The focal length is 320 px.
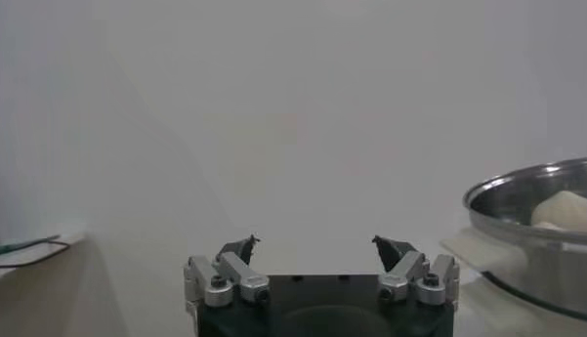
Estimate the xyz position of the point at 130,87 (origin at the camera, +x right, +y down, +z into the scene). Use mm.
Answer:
(-318, -158, 629)

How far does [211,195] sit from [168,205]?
3.65 inches

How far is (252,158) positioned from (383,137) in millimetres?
262

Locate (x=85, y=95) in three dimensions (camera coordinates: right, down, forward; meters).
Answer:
(-0.409, -0.144, 0.633)

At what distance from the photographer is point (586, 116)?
60.5 centimetres

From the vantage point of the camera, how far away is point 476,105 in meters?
0.614

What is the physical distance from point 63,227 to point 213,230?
0.318 metres

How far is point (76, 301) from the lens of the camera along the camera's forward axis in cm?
70.7

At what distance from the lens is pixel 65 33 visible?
0.617m

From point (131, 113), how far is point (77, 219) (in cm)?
25.5

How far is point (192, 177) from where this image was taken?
652mm

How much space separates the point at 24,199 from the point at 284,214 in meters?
0.543

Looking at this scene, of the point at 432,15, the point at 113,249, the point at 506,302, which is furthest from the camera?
the point at 113,249

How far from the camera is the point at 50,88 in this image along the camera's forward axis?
0.634 meters

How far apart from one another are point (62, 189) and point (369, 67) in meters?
0.669

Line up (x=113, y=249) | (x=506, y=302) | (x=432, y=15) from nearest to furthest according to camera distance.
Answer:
(x=506, y=302), (x=432, y=15), (x=113, y=249)

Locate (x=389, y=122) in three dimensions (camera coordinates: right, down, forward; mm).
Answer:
(187, -90, 625)

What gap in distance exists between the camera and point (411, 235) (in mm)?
659

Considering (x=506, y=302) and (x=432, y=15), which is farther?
(x=432, y=15)

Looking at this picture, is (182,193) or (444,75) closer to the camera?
(444,75)

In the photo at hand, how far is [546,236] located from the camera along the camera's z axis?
26.2 centimetres

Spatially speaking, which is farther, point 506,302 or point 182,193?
point 182,193

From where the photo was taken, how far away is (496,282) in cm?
32.2
